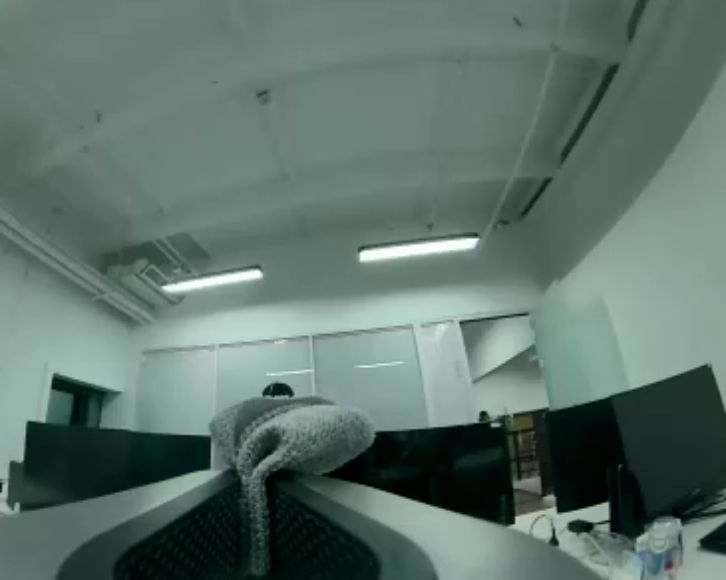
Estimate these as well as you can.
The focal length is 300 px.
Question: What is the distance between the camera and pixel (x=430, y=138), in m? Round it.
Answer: 2.89 m or so.

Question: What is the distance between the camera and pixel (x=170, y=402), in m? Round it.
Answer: 2.96 m or so.

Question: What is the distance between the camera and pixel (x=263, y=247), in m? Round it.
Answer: 3.91 m or so.

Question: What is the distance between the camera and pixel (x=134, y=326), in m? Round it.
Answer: 3.41 m or so.

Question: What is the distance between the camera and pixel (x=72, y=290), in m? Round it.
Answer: 2.39 m or so.

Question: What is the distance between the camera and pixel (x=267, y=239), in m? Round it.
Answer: 3.79 m or so.

